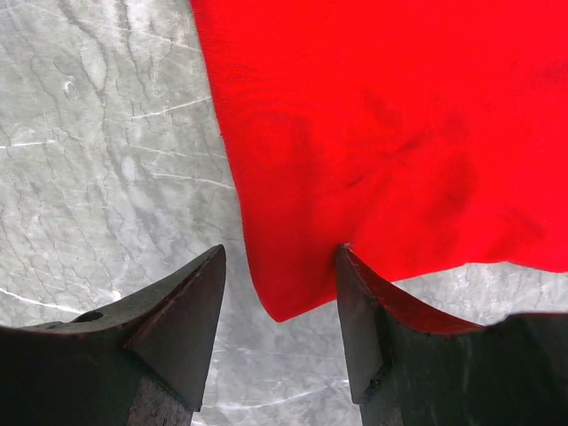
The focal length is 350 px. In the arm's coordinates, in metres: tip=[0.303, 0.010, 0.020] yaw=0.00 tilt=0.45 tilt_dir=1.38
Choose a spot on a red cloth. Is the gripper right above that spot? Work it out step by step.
Red cloth: at (395, 129)
Where the gripper would land: (277, 248)
Error right in the picture ≈ 0.047 m
Error up in the picture ≈ 0.051 m
Picture right, in the arm's axes = (cos(yaw), sin(yaw)) = (cos(0.00), sin(0.00)) = (1.000, 0.000)
Picture up, in the arm's axes = (-sin(yaw), cos(yaw)) = (0.000, 1.000)
Move = error right × picture right + error up × picture up = 0.047 × (1.000, 0.000) + 0.051 × (0.000, 1.000) = (0.047, 0.051) m
New position = tip + move = (0.303, 0.010) + (0.047, 0.051) = (0.350, 0.061) m
Distance to move = √(0.047² + 0.051²) = 0.069 m
Lined up (within 0.02 m)? 0.069 ≥ 0.02, so no
